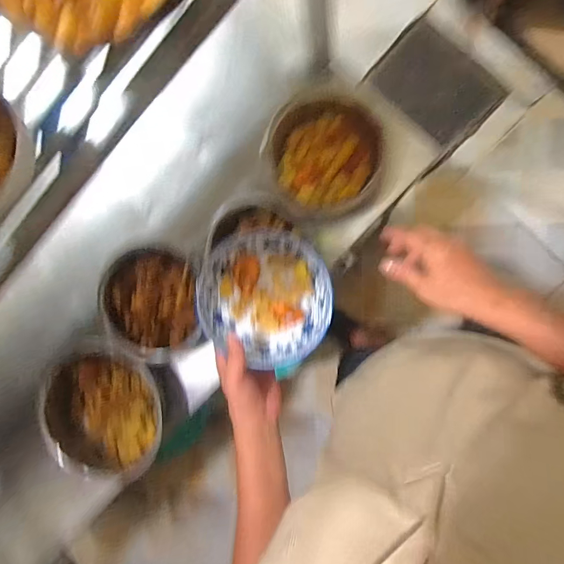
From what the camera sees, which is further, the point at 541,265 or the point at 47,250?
the point at 541,265

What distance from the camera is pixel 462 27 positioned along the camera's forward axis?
131.1cm

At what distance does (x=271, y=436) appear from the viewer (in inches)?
18.98

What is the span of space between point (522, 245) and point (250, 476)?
1.209 meters

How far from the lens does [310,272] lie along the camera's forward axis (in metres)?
0.501

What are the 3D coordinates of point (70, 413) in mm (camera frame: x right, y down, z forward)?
(-414, 257, 738)

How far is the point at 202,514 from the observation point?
1434 millimetres

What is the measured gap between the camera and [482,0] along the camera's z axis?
1.226 m

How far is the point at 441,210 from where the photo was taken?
129.7 cm

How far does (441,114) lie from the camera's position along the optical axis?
131.0cm

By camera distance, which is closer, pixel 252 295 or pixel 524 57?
pixel 252 295

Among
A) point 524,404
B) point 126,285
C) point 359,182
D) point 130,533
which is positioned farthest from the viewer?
point 130,533

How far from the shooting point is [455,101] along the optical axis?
129.1 centimetres

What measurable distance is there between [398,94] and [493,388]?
4.248 ft

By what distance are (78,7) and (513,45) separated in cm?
142.2

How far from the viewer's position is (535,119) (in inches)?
50.30

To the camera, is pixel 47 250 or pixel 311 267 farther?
pixel 47 250

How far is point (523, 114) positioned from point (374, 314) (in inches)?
33.70

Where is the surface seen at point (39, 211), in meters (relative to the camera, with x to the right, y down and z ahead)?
(-0.288, -0.084, 0.450)

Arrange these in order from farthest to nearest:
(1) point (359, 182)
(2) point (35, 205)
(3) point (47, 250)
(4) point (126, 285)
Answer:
(3) point (47, 250), (4) point (126, 285), (1) point (359, 182), (2) point (35, 205)

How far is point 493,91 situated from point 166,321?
51.56 inches

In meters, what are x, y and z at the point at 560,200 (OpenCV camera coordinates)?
(0.953, -0.280, 1.290)

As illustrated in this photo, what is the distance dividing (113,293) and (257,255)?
33.7cm
